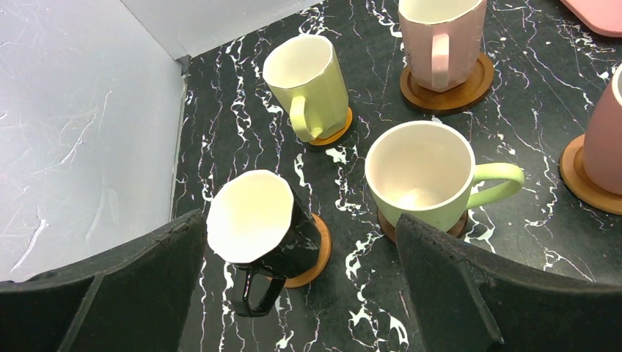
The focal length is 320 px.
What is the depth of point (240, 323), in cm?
34.8
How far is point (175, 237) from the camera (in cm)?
11.4
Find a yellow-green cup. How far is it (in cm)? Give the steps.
Position in the image: (303, 77)
Opposite edges: (286, 41), (338, 131)
Size in pixels = √((338 - 286)² + (131 - 41)²) = 104 px
Real size ≈ 12.5 cm
Depth = focal length · real size / size in pixels = 320 · 12.5 / 104 = 38.5 cm
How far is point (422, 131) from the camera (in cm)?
26.5
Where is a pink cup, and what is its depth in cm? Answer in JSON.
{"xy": [441, 23], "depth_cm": 29.3}
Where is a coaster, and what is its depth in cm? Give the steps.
Position in the image: (603, 199)
Opposite edges: (567, 146), (606, 211)
Size in pixels = √((606 - 567)² + (211 - 146)²) = 76 px
Real size ≈ 6.8 cm
Depth = focal length · real size / size in pixels = 320 · 6.8 / 76 = 28.6 cm
